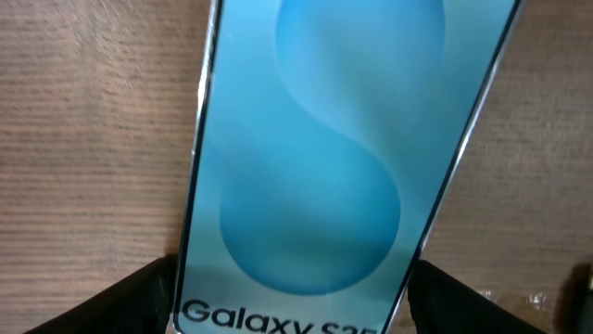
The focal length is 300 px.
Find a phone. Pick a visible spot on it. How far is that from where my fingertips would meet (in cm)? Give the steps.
Where the fingertips would meet: at (294, 274), depth ~ 9.5 cm
Phone: at (345, 82), depth ~ 7.4 cm
Forward = object depth - fingertip depth = 7.4 - 9.5 = -2.1 cm
Right of the fingertips ~ 1.3 cm
Down from the fingertips ~ -5.5 cm
Straight-line distance = sqrt(forward**2 + right**2 + down**2) = sqrt((-2.1)**2 + 1.3**2 + (-5.5)**2) = 6.0 cm
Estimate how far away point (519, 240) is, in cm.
10.2
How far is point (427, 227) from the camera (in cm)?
8.9
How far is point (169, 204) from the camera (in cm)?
9.1
